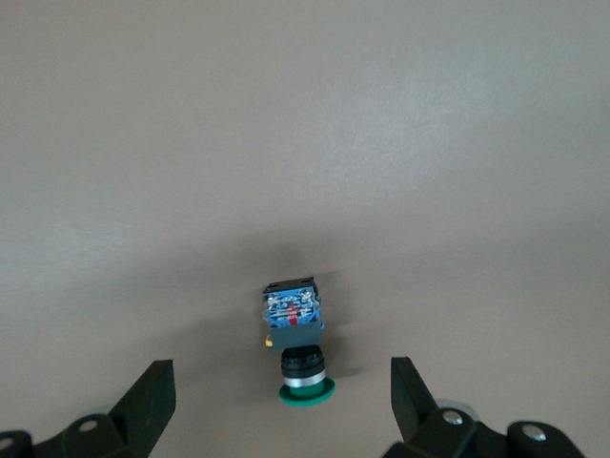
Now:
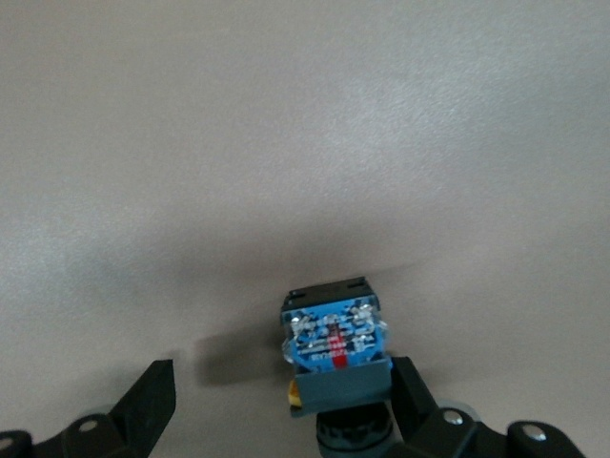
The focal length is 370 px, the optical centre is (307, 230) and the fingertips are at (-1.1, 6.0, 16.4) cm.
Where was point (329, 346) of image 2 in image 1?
[287, 313]
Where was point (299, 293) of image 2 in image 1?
[275, 284]
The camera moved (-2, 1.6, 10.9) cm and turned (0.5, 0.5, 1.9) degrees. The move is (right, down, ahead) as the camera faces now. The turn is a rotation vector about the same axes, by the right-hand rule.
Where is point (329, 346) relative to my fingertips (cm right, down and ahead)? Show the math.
In image 1: (287, 313)
Lens distortion: small
Corrected for the turn = (287, 313) rotated by (-0.5, -0.5, -1.9) degrees = (287, 317)
Shift in x = 287 - 329 = -42 px
Pixels from centre = 287 - 307 = -20 px
Depth = (focal length * move right - pixels from centre * move ahead) / shift = (370 * (-2) - (-20) * 10.9) / (-42) = (-740 - (-218)) / (-42) = -522 / (-42) = 12.4 cm
Right of the camera = (x - centre x) * depth / focal length = (329 - 307) * 12.4 / 370 = 0.7 cm
Down from the camera = (y - centre y) * depth / focal length = (346 - 230) * 12.4 / 370 = 3.9 cm
Offset = (right, down, depth) - fingertips = (0.7, 3.9, 12.4) - (-1.1, 6.0, 16.4) = (1.8, -2.1, -4.0) cm
Is that point where the fingertips would close? no
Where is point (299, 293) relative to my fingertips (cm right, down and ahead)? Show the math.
In image 1: (275, 284)
Lens distortion: small
Corrected for the turn = (275, 284) rotated by (-0.5, -0.5, -1.9) degrees = (274, 288)
Shift in x = 274 - 299 = -25 px
Pixels from centre = 274 - 307 = -33 px
Depth = (focal length * move right - pixels from centre * move ahead) / shift = (370 * (-2) - (-33) * 10.9) / (-25) = (-740 - (-359.7)) / (-25) = -380.3 / (-25) = 15.2 cm
Right of the camera = (x - centre x) * depth / focal length = (299 - 307) * 15.2 / 370 = -0.3 cm
Down from the camera = (y - centre y) * depth / focal length = (293 - 230) * 15.2 / 370 = 2.6 cm
Offset = (right, down, depth) - fingertips = (-0.3, 2.6, 15.2) - (-1.1, 6.0, 16.4) = (0.8, -3.4, -1.2) cm
Is that point where the fingertips would close? no
